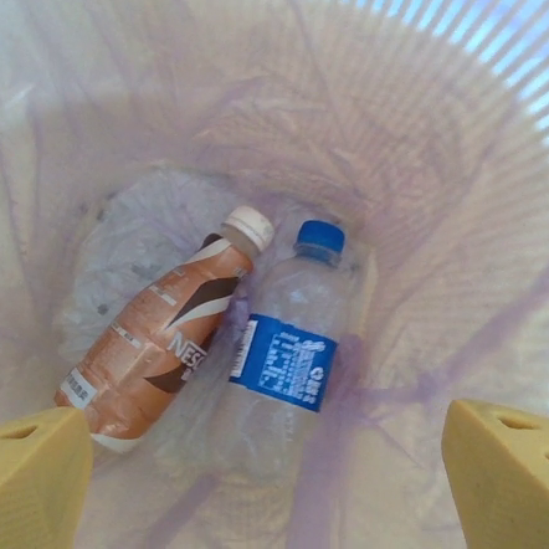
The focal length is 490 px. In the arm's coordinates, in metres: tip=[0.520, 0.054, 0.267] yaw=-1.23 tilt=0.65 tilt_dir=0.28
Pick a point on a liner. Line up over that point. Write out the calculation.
Liner: pixel (425, 139)
Going straight down, the gripper lands at: (246, 370)
Error right in the image ≈ 0.072 m
Error up in the image ≈ 0.099 m
Image right, in the arm's axes = (cos(yaw), sin(yaw)) = (cos(-1.23), sin(-1.23)) = (0.334, -0.942)
Image up, in the arm's axes = (-sin(yaw), cos(yaw)) = (0.942, 0.334)
Move = error right × image right + error up × image up = 0.072 × (0.334, -0.942) + 0.099 × (0.942, 0.334) = (0.117, -0.035) m
Target = tip + move = (0.520, 0.054) + (0.117, -0.035) = (0.637, 0.019) m
Length of the move = √(0.117² + (-0.035)²) = 0.122 m
Lined up before moving (within 0.02 m)? 0.122 ≥ 0.02, so no
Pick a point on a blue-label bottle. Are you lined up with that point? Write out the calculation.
Blue-label bottle: pixel (287, 350)
Going straight down, the gripper lands at: (246, 370)
Error right in the image ≈ 0.023 m
Error up in the image ≈ 0.011 m
Image right, in the arm's axes = (cos(yaw), sin(yaw)) = (cos(-1.23), sin(-1.23)) = (0.334, -0.942)
Image up, in the arm's axes = (-sin(yaw), cos(yaw)) = (0.942, 0.334)
Move = error right × image right + error up × image up = 0.023 × (0.334, -0.942) + 0.011 × (0.942, 0.334) = (0.018, -0.018) m
Target = tip + move = (0.520, 0.054) + (0.018, -0.018) = (0.538, 0.036) m
Length of the move = √(0.018² + (-0.018)²) = 0.025 m
Lined up (within 0.02 m)? 0.025 ≥ 0.02, so no
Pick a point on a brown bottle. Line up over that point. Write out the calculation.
Brown bottle: pixel (165, 339)
Going straight down, the gripper lands at: (246, 370)
Error right in the image ≈ -0.046 m
Error up in the image ≈ 0.016 m
Image right, in the arm's axes = (cos(yaw), sin(yaw)) = (cos(-1.23), sin(-1.23)) = (0.334, -0.942)
Image up, in the arm's axes = (-sin(yaw), cos(yaw)) = (0.942, 0.334)
Move = error right × image right + error up × image up = -0.046 × (0.334, -0.942) + 0.016 × (0.942, 0.334) = (0.000, 0.049) m
Target = tip + move = (0.520, 0.054) + (0.000, 0.049) = (0.520, 0.103) m
Length of the move = √(0.000² + 0.049²) = 0.049 m
Lined up before moving (within 0.02 m)? 0.049 ≥ 0.02, so no
